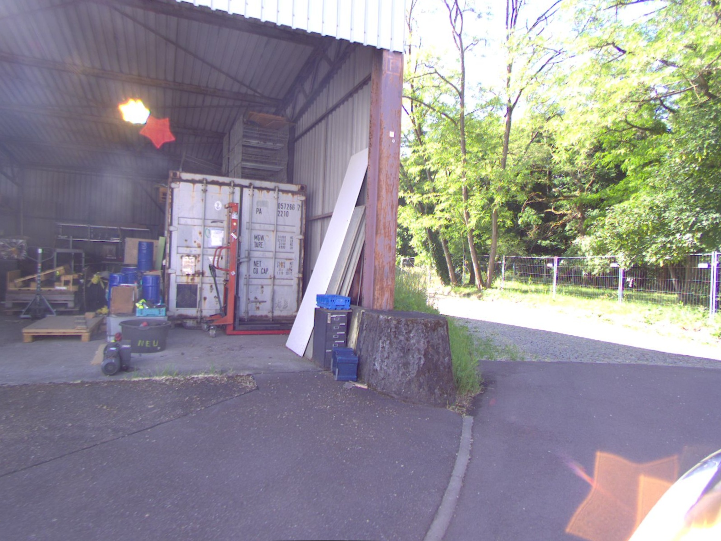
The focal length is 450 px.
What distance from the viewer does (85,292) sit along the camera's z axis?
8.38m

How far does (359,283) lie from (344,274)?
43cm

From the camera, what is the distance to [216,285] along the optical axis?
740 centimetres

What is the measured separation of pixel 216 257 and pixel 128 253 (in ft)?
8.95

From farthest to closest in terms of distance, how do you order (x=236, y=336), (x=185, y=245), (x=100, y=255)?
1. (x=100, y=255)
2. (x=185, y=245)
3. (x=236, y=336)

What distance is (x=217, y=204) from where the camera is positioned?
25.0ft

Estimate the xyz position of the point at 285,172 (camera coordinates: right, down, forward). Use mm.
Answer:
(-1572, -1955, 9203)

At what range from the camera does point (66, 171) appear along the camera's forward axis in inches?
632

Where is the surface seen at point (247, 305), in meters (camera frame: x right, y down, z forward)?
(-2.02, 0.60, 7.85)

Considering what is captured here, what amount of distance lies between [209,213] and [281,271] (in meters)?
1.63

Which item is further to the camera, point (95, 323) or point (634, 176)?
point (634, 176)

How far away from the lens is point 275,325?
7.42 m

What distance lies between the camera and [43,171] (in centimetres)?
1579

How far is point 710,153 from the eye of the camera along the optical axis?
1304 cm

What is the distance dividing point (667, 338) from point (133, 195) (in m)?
17.5

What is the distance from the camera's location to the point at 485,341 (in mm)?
9207

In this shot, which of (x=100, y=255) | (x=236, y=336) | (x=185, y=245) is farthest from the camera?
(x=100, y=255)

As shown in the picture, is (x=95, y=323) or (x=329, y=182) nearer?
(x=95, y=323)

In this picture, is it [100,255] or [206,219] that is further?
[100,255]

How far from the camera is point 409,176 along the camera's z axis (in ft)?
99.5

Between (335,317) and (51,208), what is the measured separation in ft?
51.6

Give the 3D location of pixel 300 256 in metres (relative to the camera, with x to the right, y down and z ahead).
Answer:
(-1.28, -0.28, 9.34)

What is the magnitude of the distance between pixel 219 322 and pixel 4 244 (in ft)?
21.1
